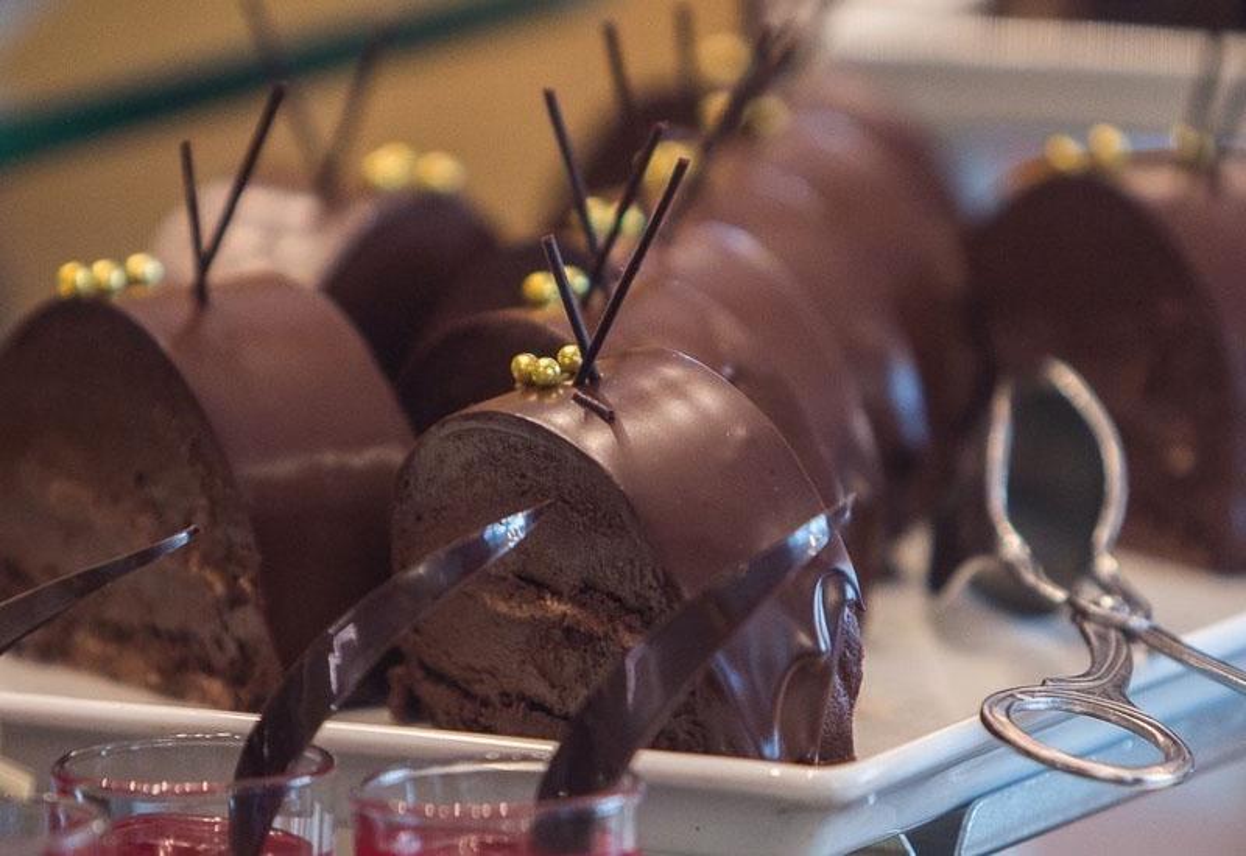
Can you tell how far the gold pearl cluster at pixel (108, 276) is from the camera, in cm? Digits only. 66
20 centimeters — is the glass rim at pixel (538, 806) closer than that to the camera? no
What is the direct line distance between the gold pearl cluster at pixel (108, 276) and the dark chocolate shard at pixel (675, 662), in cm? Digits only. 22
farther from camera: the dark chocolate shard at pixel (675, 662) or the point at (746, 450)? point at (746, 450)
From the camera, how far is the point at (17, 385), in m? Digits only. 0.68
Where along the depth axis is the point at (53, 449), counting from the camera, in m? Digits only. 0.67
